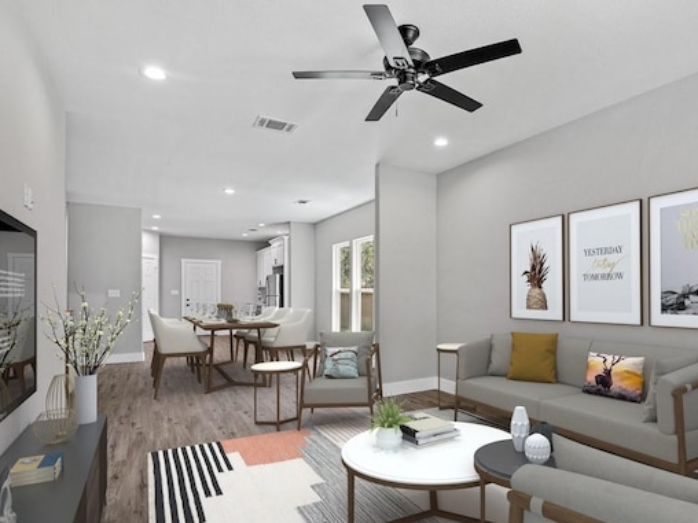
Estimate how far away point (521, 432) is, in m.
2.38
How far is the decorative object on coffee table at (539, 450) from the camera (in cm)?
214.1
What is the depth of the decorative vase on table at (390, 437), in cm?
249.6
